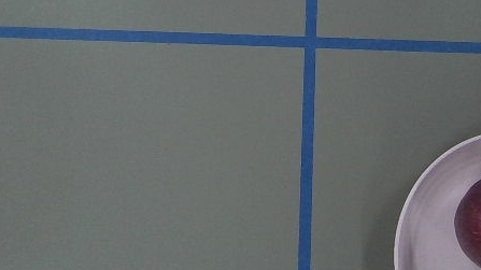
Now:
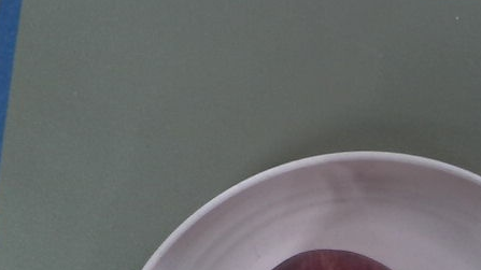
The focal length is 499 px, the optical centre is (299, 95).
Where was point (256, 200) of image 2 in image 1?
[453, 159]
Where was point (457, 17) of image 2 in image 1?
out of view
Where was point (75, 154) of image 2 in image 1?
[350, 147]
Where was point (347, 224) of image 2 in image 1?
out of view
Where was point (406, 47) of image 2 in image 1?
out of view
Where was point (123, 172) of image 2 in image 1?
[375, 154]
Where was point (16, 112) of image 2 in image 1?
[317, 128]
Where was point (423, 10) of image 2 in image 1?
out of view
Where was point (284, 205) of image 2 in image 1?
[464, 162]
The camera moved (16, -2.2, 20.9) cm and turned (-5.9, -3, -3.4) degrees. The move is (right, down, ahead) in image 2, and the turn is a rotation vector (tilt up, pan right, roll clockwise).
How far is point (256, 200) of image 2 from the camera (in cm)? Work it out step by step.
In image 1: (453, 159)
Lens distortion: small
Without the rotation = (453, 159) rotated by (5.9, 3, 3.4) degrees = (478, 118)
Parallax in x = 478 − 256 = 222 px
Pixels from centre = 478 − 299 = 179 px
Depth = (focal length × move right − pixels from centre × move ahead) ÷ parallax = (499 × 16 − 179 × 20.9) ÷ 222 = (7984 − 3741.1) ÷ 222 = 4242.9 ÷ 222 = 19.1 cm
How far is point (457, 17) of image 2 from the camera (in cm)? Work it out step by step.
In image 1: out of view, so can't triangulate
Depth ≈ 21.1 cm
